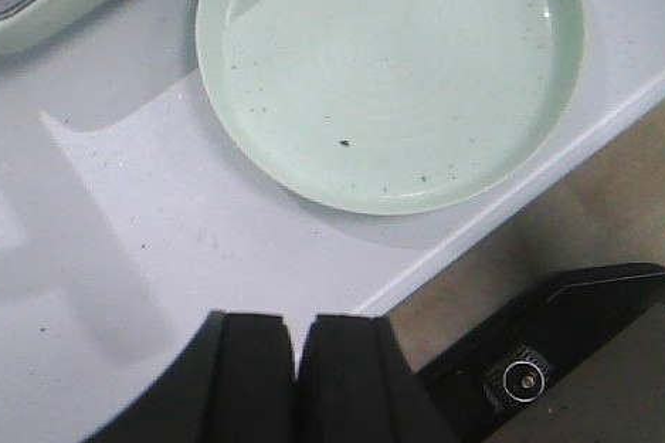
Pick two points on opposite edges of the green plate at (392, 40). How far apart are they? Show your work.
Actual size ≈ 18.1 cm
Edges: (199, 56), (580, 56)
Apparent size = 580 - 199 = 381 px
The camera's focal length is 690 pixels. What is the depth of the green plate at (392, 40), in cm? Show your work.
Depth = focal length · actual size / apparent size = 690 · 18.1 / 381 = 32.8 cm
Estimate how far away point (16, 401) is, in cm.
33.8
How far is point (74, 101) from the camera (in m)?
0.364
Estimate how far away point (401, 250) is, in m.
0.337
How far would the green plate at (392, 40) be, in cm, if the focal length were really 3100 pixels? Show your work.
Depth = focal length · actual size / apparent size = 3100 · 18.1 / 381 = 147.3 cm
